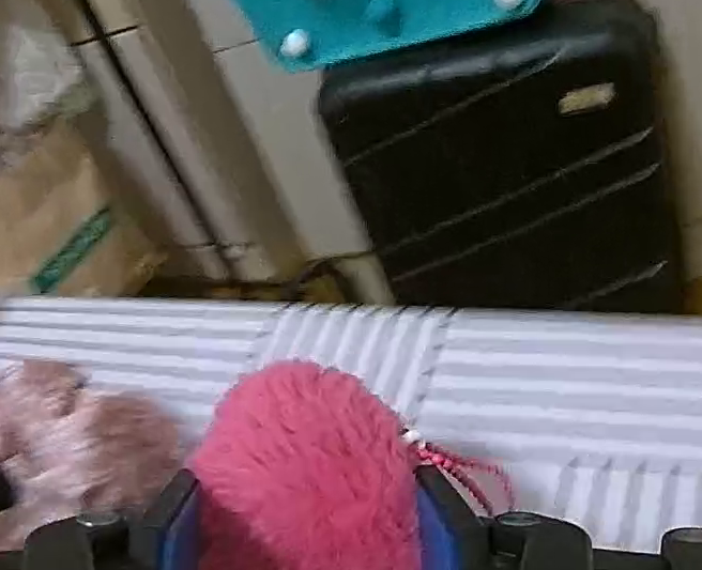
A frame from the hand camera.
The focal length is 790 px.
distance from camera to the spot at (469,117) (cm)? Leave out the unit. 76.2
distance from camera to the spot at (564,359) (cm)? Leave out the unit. 24.9
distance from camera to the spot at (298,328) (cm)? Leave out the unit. 30.4
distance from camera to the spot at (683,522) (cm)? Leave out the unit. 19.2
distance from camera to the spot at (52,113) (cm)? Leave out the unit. 122.1
